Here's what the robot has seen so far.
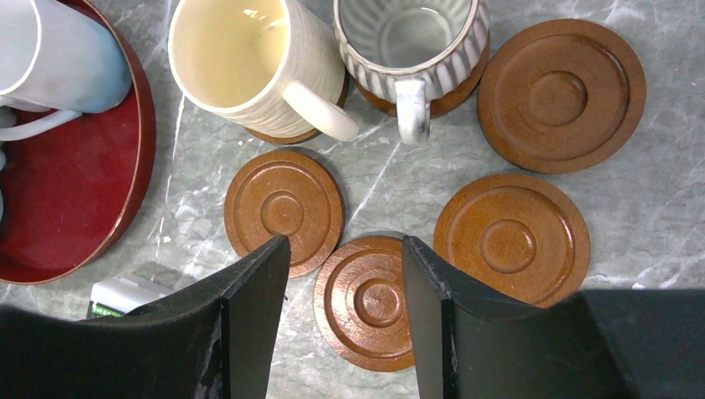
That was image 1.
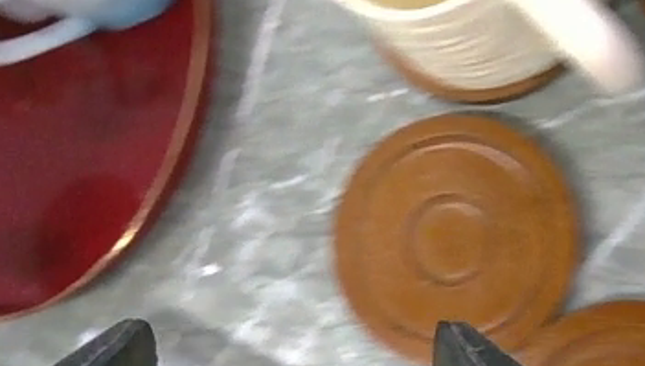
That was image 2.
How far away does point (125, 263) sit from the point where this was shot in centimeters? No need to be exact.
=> 43
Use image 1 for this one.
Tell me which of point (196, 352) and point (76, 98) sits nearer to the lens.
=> point (196, 352)
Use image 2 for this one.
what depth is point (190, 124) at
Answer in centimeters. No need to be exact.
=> 40
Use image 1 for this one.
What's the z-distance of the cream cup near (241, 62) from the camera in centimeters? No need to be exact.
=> 28
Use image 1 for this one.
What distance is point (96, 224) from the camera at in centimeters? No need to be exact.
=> 36
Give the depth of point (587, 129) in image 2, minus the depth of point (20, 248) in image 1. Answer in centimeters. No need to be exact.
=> -6
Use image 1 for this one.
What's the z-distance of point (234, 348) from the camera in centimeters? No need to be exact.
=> 8
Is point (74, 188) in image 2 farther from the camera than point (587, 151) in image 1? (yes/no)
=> yes
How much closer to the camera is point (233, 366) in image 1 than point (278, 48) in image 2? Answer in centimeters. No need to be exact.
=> 32
